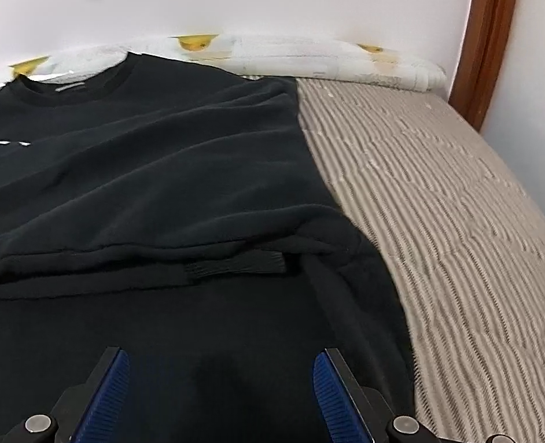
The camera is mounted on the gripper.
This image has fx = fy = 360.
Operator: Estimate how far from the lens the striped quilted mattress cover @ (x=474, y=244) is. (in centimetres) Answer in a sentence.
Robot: Relative to the camera, the striped quilted mattress cover @ (x=474, y=244) sits at a depth of 25.5 cm.
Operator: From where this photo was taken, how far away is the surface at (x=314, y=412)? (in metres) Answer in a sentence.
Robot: In camera coordinates, the surface at (x=314, y=412) has a depth of 0.146 m.
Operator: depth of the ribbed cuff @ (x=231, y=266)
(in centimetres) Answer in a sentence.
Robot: In camera coordinates, the ribbed cuff @ (x=231, y=266) has a depth of 19.1 cm.
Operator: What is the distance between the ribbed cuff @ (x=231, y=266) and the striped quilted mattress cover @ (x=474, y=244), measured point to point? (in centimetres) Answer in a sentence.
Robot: The distance from the ribbed cuff @ (x=231, y=266) to the striped quilted mattress cover @ (x=474, y=244) is 19.5 cm.
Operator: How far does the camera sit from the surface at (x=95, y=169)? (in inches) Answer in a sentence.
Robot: The surface at (x=95, y=169) lies at roughly 9.4 in from the camera.
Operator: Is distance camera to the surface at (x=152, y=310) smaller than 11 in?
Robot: yes
